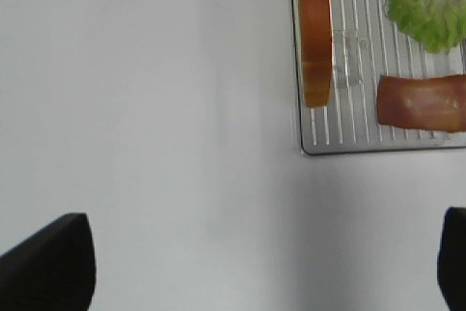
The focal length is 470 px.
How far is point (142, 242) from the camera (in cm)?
38.1
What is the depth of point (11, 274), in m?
0.09
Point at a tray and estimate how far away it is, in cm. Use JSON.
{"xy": [369, 47], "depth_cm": 41.6}
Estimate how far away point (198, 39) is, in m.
0.41
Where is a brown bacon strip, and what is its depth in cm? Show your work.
Position in the image: (452, 103)
Edge pixels: (436, 78), (436, 129)
Span in the image = 129 - 78 = 51 px
Actual span ≈ 4.2 cm
Depth = focal length × actual span / span in the image = 470 × 4.2 / 51 = 38.7 cm
